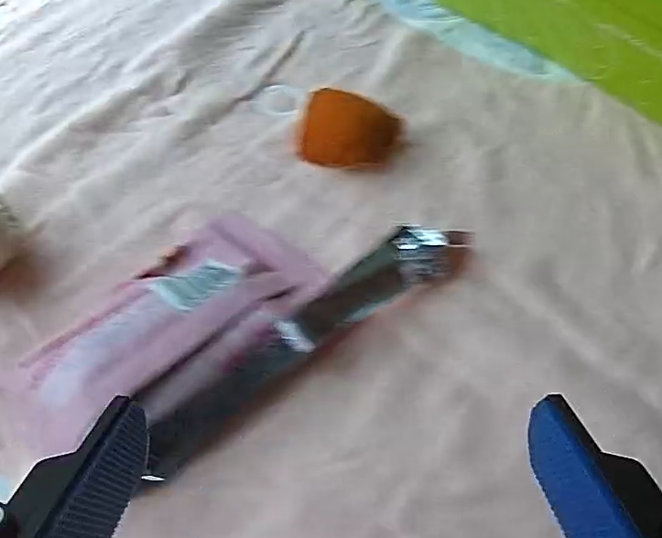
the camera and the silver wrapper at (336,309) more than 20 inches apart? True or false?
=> False.
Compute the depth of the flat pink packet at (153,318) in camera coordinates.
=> About 7.7 inches.
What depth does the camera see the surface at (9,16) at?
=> About 14.0 inches.
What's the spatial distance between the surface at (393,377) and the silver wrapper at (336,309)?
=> About 1.3 inches.
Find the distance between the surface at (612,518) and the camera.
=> About 2.9 inches.
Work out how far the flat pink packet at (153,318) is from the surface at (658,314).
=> About 8.2 inches.
